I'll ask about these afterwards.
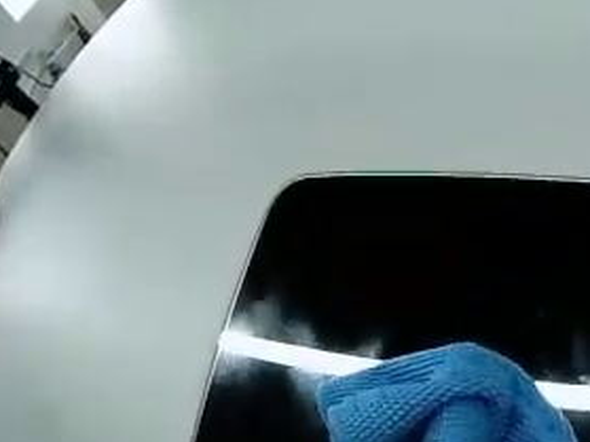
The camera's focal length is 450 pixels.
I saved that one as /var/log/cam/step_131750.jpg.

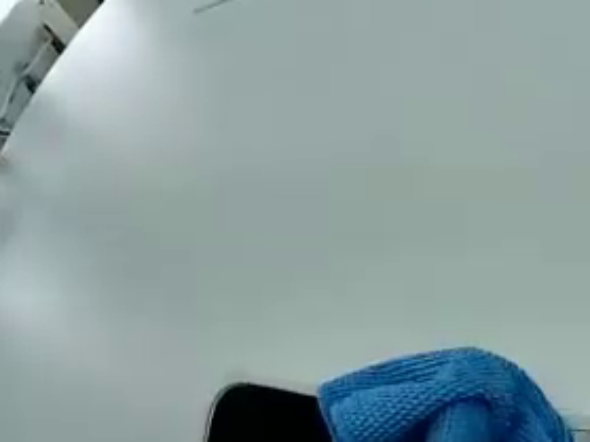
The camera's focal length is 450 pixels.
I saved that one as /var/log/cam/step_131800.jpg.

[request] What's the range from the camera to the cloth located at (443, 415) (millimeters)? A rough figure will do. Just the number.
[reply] 94
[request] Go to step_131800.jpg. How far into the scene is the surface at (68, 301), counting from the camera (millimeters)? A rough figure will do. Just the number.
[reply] 284
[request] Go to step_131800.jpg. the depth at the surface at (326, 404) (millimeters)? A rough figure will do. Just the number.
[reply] 117
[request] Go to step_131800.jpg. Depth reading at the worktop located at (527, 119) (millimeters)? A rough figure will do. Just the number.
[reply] 173
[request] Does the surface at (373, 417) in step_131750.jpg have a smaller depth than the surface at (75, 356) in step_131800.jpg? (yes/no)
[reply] Yes
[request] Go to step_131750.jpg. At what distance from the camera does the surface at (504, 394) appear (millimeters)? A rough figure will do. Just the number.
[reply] 95
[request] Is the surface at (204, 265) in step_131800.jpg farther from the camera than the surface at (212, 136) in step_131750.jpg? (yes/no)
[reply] No
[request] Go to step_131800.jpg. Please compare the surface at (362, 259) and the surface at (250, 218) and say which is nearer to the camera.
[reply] surface at (362, 259)
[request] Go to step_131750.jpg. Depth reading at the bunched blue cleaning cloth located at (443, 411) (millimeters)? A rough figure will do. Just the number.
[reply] 95
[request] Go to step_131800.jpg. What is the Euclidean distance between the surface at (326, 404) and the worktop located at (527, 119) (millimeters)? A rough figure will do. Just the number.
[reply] 146
